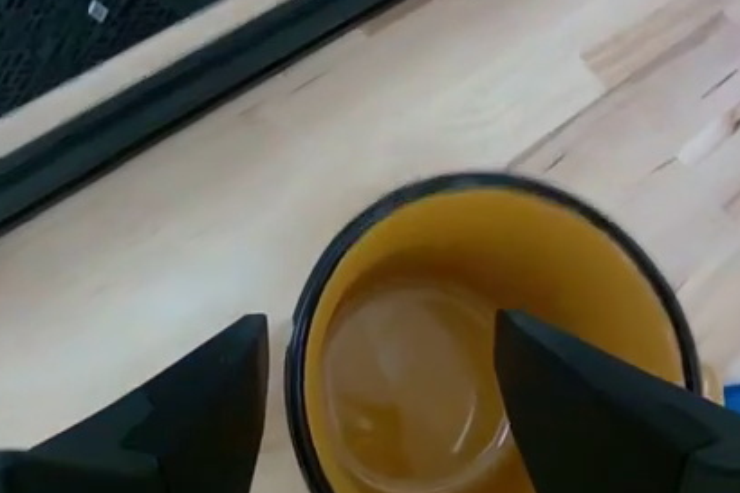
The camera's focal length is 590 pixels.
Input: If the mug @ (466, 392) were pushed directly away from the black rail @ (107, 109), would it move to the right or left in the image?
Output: right
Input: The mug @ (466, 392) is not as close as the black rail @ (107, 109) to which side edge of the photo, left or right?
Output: left
